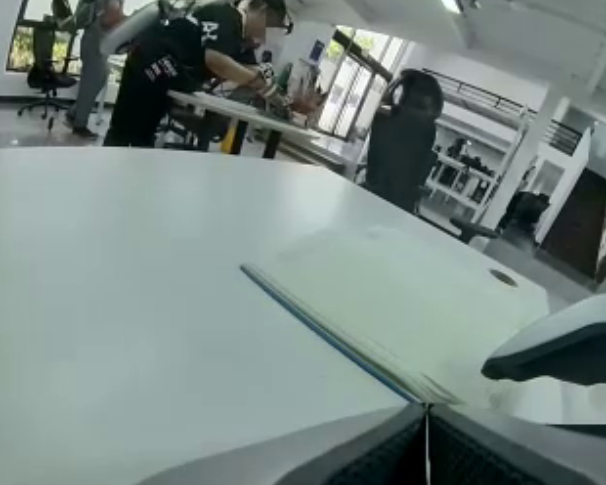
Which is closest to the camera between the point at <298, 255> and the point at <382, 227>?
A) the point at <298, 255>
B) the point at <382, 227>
A

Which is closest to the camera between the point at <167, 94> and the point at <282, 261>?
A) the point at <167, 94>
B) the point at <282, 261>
B

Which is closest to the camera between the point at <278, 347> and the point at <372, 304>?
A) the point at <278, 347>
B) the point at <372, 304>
A

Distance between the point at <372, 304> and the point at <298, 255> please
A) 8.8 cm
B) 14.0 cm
A

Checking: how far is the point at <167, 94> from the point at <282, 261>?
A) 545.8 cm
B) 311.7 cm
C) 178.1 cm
C

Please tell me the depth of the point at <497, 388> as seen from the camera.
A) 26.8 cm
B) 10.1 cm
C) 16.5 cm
C

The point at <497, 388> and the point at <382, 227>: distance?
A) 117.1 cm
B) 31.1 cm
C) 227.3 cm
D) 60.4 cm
B

